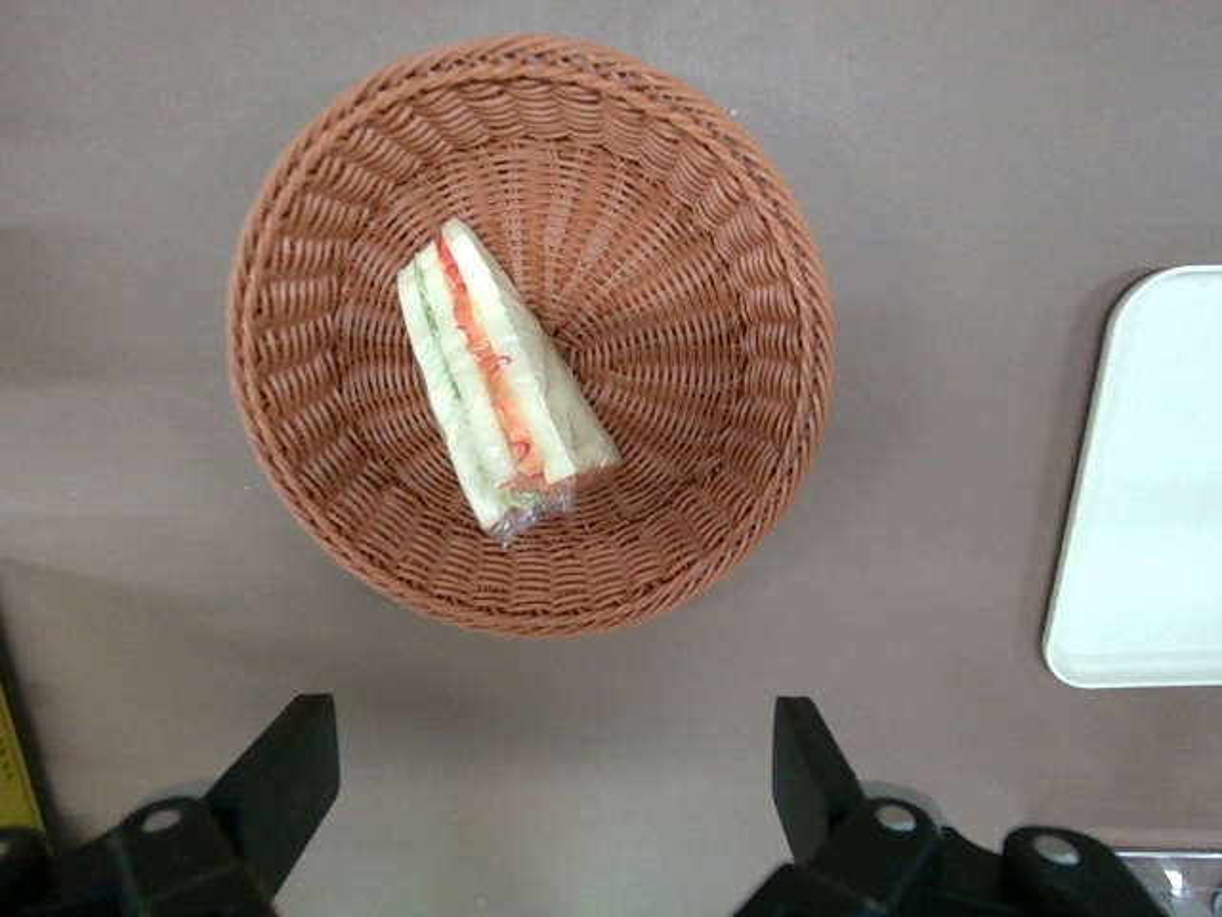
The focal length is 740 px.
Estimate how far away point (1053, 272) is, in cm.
39.6
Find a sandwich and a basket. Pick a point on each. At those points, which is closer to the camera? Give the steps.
Sandwich: pixel (501, 381), depth ~ 31.6 cm
Basket: pixel (736, 230), depth ~ 35.5 cm
Depths: 31.6 < 35.5
Closer: sandwich
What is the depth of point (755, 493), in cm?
38.4
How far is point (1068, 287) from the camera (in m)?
0.399
